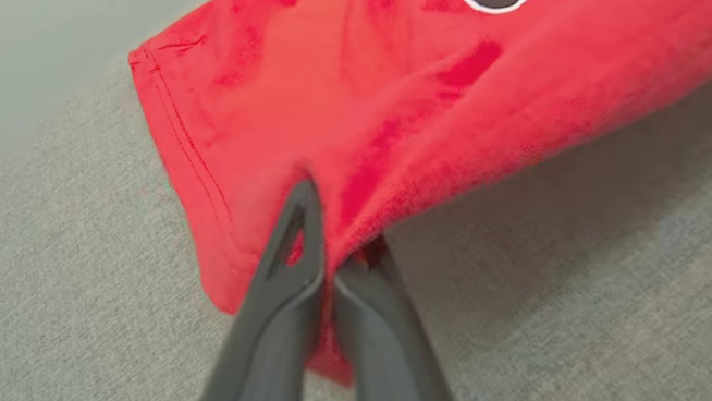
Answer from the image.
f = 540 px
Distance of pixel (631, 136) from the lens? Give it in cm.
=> That's 17.4 cm.
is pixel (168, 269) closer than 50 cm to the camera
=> Yes.
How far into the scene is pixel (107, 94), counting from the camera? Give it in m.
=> Roughly 0.312 m from the viewpoint.
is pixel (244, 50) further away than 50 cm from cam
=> No.
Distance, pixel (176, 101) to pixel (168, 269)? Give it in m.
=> Around 0.095 m, point to point.
